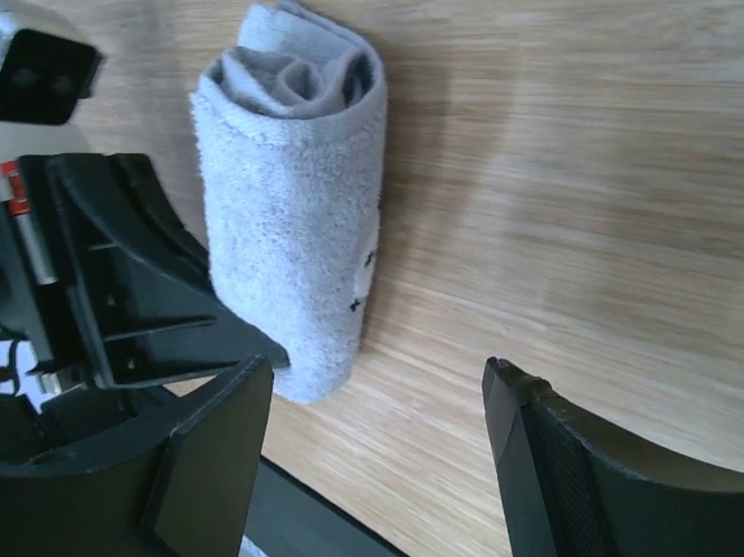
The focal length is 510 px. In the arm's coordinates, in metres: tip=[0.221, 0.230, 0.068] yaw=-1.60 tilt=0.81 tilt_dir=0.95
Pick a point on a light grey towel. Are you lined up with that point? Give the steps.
Light grey towel: pixel (288, 108)
Going straight down, the gripper lands at: (476, 305)
Gap right in the picture ≈ -0.042 m
Gap up in the picture ≈ 0.069 m
Picture right, in the arm's axes = (cos(yaw), sin(yaw)) = (cos(-1.60), sin(-1.60)) = (-0.029, -1.000)
Picture up, in the arm's axes = (-sin(yaw), cos(yaw)) = (1.000, -0.029)
Move = gap right * picture right + gap up * picture up = -0.042 * (-0.029, -1.000) + 0.069 * (1.000, -0.029) = (0.070, 0.040) m
New position = tip + move = (0.221, 0.230) + (0.070, 0.040) = (0.291, 0.270) m
Length of the move = sqrt(0.070^2 + 0.040^2) = 0.081 m
Lined up (within 0.02 m)? 0.081 >= 0.02, so no
